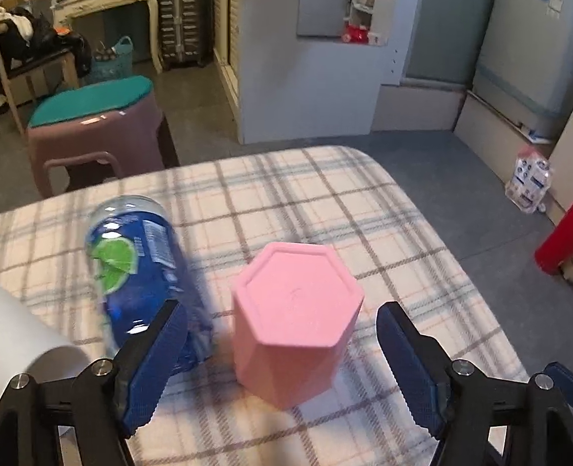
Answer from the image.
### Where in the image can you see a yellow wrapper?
Not found

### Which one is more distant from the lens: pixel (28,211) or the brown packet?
Can't see any brown packet

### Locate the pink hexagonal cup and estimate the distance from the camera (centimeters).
(298,323), 11.2 cm

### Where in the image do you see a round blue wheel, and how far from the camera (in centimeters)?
Can't see any round blue wheel

